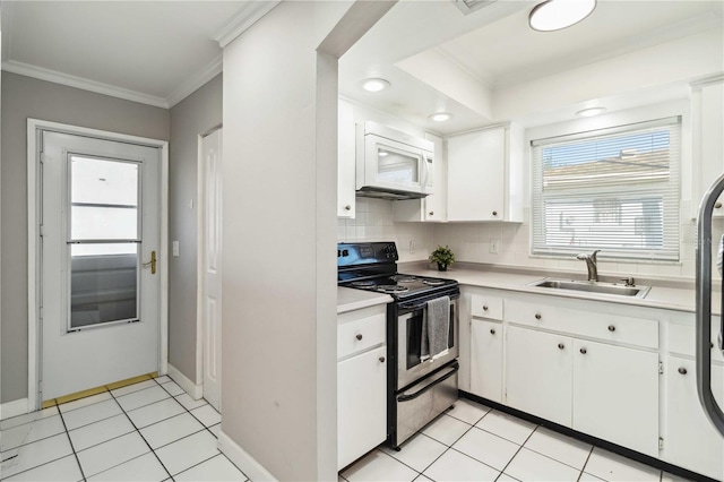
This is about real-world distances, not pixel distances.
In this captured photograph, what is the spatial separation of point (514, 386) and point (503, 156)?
67.0 inches

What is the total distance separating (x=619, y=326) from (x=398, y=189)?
5.04ft

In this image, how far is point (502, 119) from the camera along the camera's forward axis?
2.69 meters

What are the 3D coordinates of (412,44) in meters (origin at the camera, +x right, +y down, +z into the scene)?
(0.25, -0.96, 1.71)

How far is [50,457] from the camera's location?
1958 millimetres

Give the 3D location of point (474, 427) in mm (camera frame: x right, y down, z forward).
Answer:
(731, 1208, 2266)

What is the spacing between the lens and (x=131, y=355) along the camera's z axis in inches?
115

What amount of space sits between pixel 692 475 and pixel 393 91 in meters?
2.63

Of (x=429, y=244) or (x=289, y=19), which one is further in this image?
(x=429, y=244)

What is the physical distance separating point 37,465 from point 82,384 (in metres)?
0.90

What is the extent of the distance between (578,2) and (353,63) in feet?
3.64

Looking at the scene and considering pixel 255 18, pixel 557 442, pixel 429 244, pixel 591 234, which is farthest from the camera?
pixel 429 244

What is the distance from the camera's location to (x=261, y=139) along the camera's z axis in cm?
175

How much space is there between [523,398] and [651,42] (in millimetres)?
2303

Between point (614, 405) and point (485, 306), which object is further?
point (485, 306)

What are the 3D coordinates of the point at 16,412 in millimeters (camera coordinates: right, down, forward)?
(-2357, 1169, 2381)

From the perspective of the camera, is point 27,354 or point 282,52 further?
point 27,354

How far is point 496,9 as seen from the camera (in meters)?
1.45

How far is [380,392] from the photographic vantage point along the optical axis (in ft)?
6.39

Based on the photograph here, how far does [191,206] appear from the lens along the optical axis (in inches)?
107

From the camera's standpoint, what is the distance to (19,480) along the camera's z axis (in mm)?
1770

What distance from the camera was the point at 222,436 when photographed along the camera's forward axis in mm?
2039

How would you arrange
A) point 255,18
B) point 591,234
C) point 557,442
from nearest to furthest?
1. point 255,18
2. point 557,442
3. point 591,234
